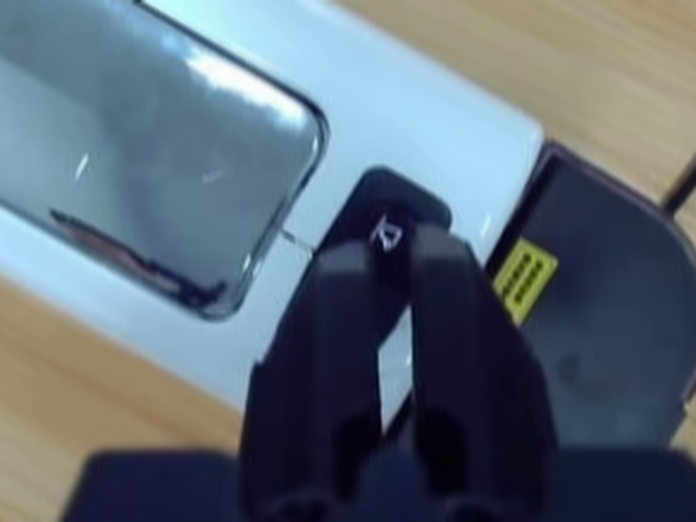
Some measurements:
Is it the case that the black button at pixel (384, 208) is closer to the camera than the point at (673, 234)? yes
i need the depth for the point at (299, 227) It's roughly 143 millimeters from the lens.
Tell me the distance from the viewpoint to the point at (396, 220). 141 millimeters, roughly.
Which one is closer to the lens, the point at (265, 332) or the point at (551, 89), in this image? I'd say the point at (265, 332).
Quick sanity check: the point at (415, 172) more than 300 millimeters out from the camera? no
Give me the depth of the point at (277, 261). The camera is 144 millimeters from the point at (277, 261).
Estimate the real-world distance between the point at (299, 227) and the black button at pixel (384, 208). 18 millimeters
